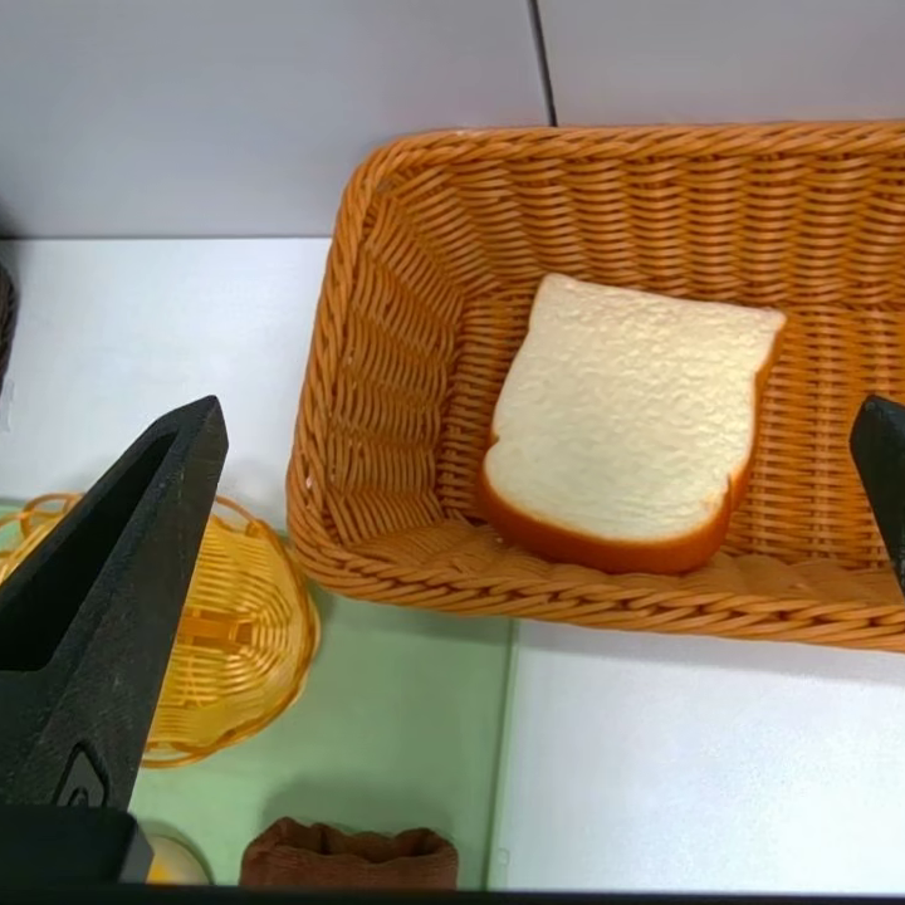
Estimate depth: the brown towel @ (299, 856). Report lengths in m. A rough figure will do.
Approximately 0.31 m.
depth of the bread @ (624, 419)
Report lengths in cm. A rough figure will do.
32 cm.
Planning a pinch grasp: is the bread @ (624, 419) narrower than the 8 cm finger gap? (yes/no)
No.
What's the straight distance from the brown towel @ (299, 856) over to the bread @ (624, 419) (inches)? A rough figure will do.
About 8 in, straight-line.
